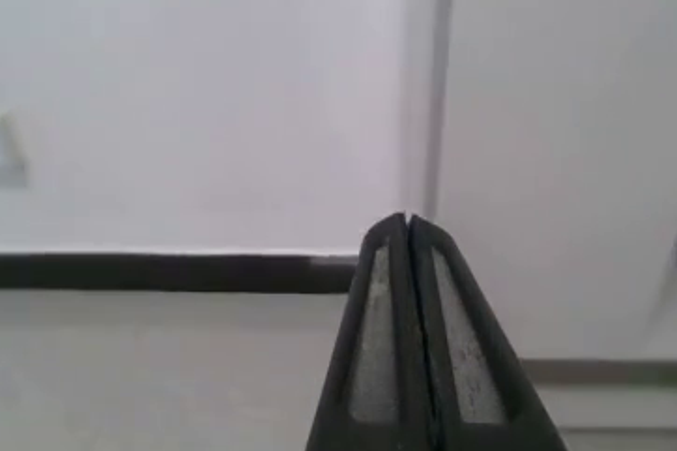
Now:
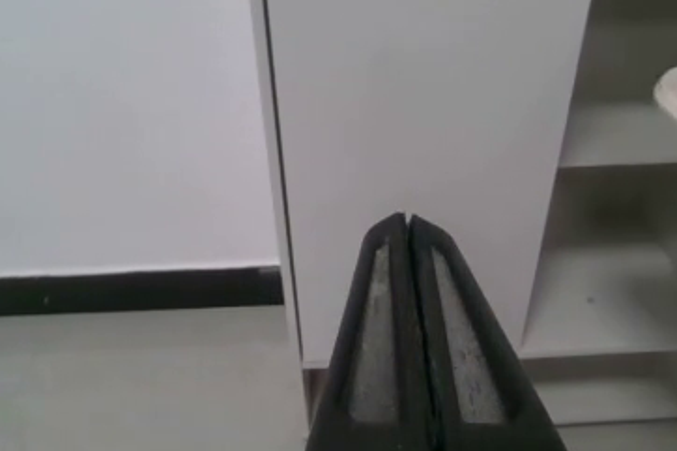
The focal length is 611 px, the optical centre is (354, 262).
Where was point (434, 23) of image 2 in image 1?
[611, 25]
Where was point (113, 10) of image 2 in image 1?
[254, 0]
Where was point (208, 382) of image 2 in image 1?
[314, 366]
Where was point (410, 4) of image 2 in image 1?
[590, 5]
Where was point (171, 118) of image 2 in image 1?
[297, 107]
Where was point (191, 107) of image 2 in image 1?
[318, 97]
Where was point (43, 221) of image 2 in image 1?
[163, 202]
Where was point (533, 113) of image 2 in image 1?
out of view
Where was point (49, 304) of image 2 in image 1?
[160, 281]
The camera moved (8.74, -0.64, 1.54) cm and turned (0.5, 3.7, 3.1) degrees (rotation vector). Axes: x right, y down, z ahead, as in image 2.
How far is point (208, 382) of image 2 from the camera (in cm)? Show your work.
Same point in image 1: (314, 366)
Lens distortion: small
Corrected for the turn = (314, 366) rotated by (-0.5, -3.7, -3.1) degrees = (280, 375)
Parallax in x = 280 - 208 = 72 px
Pixels from centre = 280 - 354 = -74 px
Depth = (focal length × move right - pixels from centre × move ahead) / parallax = (611 × 8.74 - (-74) × 1.54) / 72 = (5340.14 - (-113.96)) / 72 = 5454.1 / 72 = 75.8 cm
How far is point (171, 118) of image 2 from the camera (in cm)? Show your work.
Same point in image 1: (297, 107)
Lens distortion: small
Corrected for the turn = (297, 107) rotated by (-0.5, -3.7, -3.1) degrees = (249, 116)
Parallax in x = 249 - 171 = 78 px
Pixels from centre = 249 - 354 = -105 px
Depth = (focal length × move right - pixels from centre × move ahead) / parallax = (611 × 8.74 - (-105) × 1.54) / 78 = (5340.14 - (-161.7)) / 78 = 5501.84 / 78 = 70.5 cm
